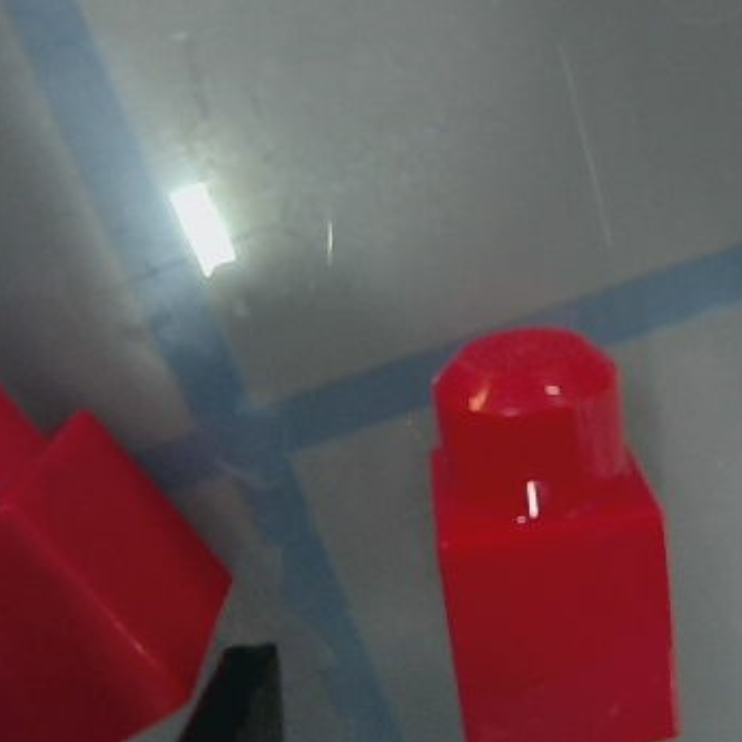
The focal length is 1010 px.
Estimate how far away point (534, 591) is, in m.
0.134
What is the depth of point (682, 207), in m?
0.162
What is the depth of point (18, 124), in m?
0.150
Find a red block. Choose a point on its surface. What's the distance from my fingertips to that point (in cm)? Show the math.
Where the fingertips would meet: at (559, 670), depth ~ 16.0 cm
Red block: at (549, 521), depth ~ 13.4 cm
Ahead = object depth - fingertip depth = 13.4 - 16.0 = -2.6 cm
Right of the fingertips ~ -0.3 cm
Down from the fingertips ~ -2.9 cm
Distance = sqrt(ahead**2 + right**2 + down**2) = sqrt((-2.6)**2 + (-0.3)**2 + (-2.9)**2) = 3.9 cm
